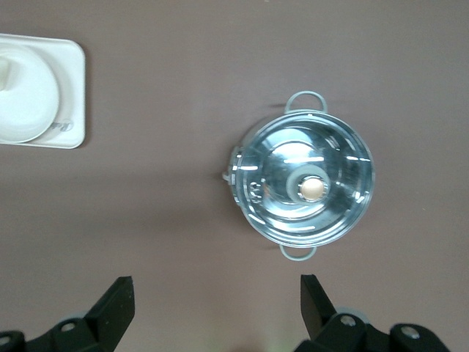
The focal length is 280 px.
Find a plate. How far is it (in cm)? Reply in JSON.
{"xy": [30, 97], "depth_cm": 58.7}
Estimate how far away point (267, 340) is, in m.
0.675
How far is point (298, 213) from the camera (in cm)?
57.0
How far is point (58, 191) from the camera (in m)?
0.621
